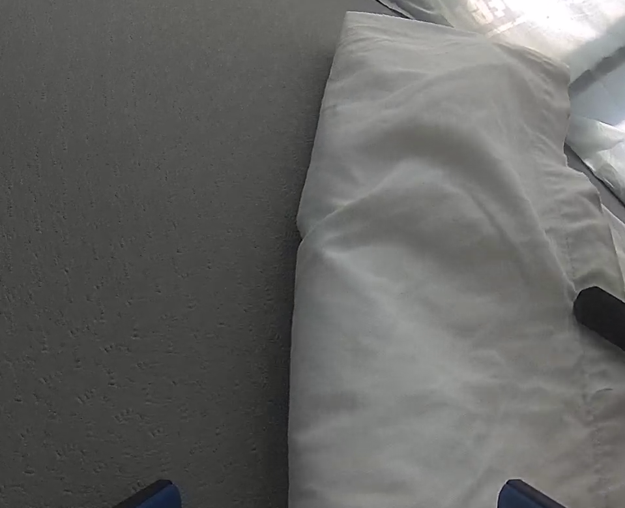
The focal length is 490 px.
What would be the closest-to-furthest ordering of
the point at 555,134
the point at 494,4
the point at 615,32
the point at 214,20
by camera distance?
the point at 555,134
the point at 214,20
the point at 615,32
the point at 494,4

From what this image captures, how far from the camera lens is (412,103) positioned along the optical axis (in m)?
0.20

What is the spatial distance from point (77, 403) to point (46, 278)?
4.7 cm

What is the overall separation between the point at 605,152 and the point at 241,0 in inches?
15.43

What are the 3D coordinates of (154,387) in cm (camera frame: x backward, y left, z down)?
(-15.4, 5.4, 4.3)

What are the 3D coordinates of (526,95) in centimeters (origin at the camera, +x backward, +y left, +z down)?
(-24.1, -11.3, -9.3)

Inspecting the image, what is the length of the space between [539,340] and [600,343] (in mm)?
35

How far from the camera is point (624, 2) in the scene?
0.34 m

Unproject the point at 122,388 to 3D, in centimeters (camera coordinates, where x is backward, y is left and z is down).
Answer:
(-14.9, 6.4, 4.2)

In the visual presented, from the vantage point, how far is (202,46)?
256 mm

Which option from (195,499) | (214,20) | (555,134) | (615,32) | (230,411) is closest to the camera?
(195,499)

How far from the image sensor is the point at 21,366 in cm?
13.7

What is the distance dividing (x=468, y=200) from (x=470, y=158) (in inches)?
0.85

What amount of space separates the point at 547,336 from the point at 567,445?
43 mm

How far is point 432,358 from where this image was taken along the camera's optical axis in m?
0.15

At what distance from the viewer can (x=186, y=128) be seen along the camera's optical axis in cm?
21.8

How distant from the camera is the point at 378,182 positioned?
18.2 centimetres

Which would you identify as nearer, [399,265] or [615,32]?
[399,265]

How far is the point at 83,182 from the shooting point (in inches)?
7.13

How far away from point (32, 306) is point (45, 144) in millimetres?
74

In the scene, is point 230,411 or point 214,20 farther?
point 214,20

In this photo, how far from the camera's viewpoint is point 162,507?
11.1cm
